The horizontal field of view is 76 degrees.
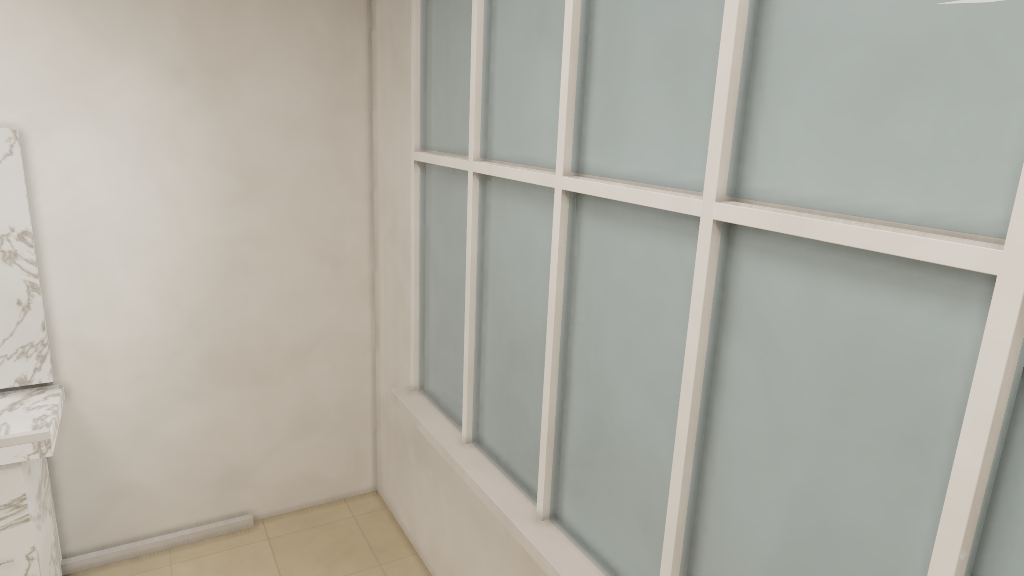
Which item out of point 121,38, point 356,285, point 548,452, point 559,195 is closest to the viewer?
point 559,195

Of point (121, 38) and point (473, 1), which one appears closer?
point (473, 1)

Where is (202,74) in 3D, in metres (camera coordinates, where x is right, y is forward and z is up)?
(-1.387, 2.914, 0.956)

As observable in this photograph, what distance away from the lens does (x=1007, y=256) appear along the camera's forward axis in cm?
89.0

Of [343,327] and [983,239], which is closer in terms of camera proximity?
[983,239]

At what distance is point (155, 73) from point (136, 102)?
150 mm

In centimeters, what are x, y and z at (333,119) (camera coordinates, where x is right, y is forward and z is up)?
(-88.9, 324.1, 83.9)

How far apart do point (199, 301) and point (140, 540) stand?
1260 mm

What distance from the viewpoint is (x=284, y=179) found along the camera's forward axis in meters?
3.193

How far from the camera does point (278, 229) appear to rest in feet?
10.615

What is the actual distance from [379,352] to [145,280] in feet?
3.909

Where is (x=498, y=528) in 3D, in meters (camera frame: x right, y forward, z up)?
(-0.051, 2.479, -0.917)

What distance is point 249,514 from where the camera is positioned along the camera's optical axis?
3488 mm

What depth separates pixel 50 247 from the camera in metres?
2.788

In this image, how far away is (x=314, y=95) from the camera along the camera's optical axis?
3.170 metres

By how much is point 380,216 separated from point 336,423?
1.199 metres

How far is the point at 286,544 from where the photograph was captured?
3352 millimetres

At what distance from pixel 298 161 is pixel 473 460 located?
1743 millimetres

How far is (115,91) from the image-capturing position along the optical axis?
2770 millimetres

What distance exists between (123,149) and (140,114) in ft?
0.556

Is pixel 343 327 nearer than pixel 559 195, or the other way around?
pixel 559 195

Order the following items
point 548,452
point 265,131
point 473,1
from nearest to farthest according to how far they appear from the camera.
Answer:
1. point 548,452
2. point 473,1
3. point 265,131

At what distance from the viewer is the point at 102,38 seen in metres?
2.705
